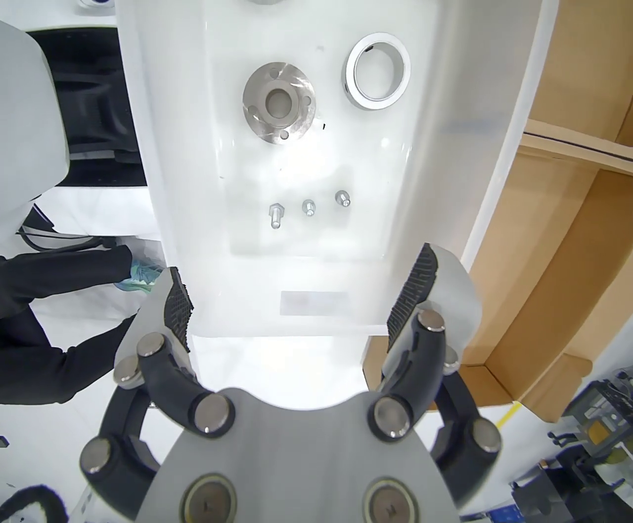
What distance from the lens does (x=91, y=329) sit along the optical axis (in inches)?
46.58

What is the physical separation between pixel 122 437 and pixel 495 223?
326 mm

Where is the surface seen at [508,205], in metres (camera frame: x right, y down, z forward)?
(0.215, -0.051, 0.235)

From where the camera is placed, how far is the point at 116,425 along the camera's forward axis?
67mm

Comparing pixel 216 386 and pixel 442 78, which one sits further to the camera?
pixel 216 386

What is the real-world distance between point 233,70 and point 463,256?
214 mm

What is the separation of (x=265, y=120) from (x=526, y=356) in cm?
42.8

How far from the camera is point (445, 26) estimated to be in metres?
0.162

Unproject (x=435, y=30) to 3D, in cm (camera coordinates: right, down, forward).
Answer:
(10.0, -16.9, 16.5)

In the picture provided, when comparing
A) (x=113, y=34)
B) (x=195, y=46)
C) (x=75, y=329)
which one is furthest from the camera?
(x=75, y=329)

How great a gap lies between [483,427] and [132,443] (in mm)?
102

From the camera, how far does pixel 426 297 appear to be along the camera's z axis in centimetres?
8.8

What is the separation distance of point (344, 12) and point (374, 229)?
176 millimetres

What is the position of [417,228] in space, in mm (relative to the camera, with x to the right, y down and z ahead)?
(104, -24, 217)

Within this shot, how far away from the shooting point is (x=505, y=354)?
329mm

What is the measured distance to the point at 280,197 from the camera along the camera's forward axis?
22.5 cm

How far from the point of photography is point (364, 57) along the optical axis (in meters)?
0.172

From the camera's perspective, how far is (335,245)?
0.827ft

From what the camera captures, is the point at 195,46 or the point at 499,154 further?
the point at 195,46

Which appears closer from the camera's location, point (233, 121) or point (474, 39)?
point (474, 39)

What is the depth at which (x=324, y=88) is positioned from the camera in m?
0.183

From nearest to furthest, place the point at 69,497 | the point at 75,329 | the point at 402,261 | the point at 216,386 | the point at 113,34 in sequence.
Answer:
1. the point at 402,261
2. the point at 216,386
3. the point at 113,34
4. the point at 75,329
5. the point at 69,497

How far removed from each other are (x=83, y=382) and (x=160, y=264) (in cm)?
45.7
